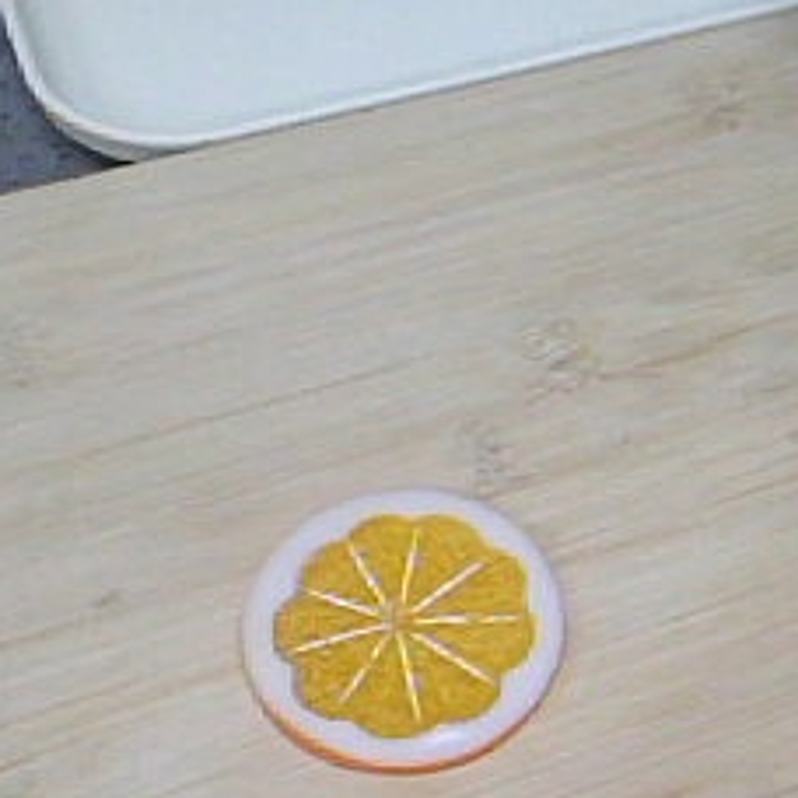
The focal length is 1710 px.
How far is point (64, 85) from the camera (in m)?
0.401
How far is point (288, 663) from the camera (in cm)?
30.1
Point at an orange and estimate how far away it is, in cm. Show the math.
Position in the image: (407, 631)
Endpoints: (246, 630), (561, 630)
Size in pixels = 561 - 246 = 315 px
Physical size ≈ 5.6 cm
Distance = focal length * physical size / size in pixels = 1710 * 5.6 / 315 = 30.4 cm
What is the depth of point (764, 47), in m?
0.405
